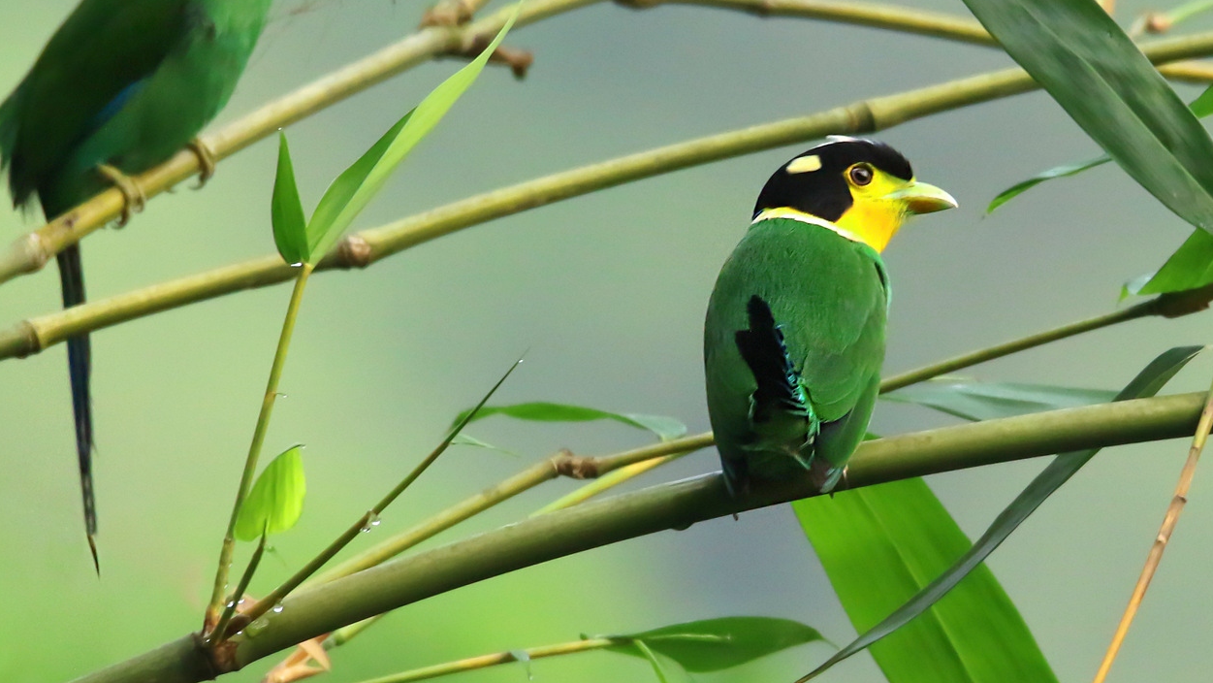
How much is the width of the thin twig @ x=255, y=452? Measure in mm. 4 millimeters or so.
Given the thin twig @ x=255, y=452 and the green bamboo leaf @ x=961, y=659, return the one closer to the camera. The closer one is the thin twig.
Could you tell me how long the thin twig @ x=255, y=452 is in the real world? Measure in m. Estimated 0.12 meters.
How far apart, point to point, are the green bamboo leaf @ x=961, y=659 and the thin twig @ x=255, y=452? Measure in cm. About 29 centimeters, straight-line.
